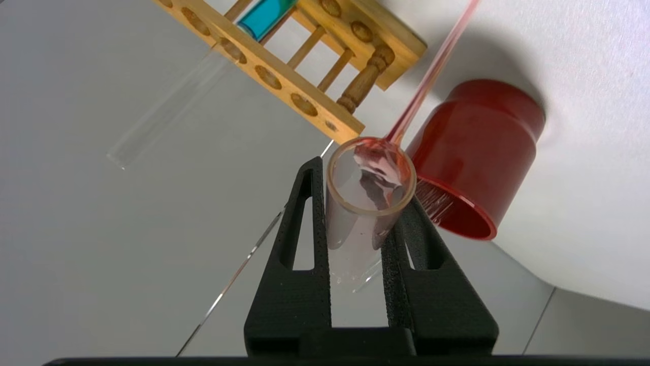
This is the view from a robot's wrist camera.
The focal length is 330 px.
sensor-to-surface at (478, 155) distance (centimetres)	19.9
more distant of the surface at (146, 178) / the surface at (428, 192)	surface at (146, 178)
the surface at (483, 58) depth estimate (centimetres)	21.1
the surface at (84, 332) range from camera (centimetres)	36.3
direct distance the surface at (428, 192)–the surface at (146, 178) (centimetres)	32.0
